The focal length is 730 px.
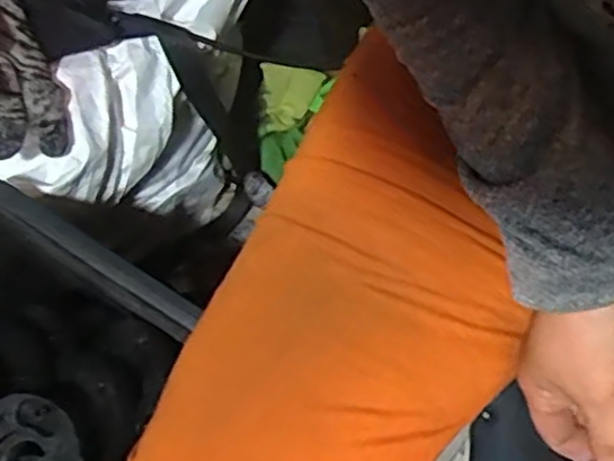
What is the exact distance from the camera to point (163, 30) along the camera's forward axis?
2.060 ft

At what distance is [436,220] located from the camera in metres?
0.384

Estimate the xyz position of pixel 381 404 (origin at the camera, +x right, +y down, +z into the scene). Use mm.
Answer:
(37, 86, 367)

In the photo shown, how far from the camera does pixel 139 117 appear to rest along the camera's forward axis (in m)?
0.621

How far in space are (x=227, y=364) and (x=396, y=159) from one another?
0.462 ft

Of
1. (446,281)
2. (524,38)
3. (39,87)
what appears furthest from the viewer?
(39,87)

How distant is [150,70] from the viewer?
24.75 inches

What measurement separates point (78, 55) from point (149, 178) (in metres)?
0.126

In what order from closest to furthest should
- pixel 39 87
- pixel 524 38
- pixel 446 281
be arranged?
pixel 524 38
pixel 446 281
pixel 39 87

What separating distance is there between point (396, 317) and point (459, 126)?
102 millimetres

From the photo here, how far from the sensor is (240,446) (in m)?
0.356

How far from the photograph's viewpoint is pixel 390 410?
0.368 m

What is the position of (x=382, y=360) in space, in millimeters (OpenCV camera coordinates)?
(38, 64, 365)

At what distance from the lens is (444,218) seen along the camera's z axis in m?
0.387

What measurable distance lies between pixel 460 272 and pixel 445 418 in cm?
8.0

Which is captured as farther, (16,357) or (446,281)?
(16,357)

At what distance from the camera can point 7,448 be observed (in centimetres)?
54.9

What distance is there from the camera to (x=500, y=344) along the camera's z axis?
40.0 cm

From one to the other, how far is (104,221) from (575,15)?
46.8 cm

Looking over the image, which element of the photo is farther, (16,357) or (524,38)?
(16,357)

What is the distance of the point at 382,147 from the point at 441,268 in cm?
7.5

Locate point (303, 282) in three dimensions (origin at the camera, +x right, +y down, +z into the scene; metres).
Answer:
(-0.001, 0.026, 0.373)

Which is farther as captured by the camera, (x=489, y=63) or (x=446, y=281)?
(x=446, y=281)
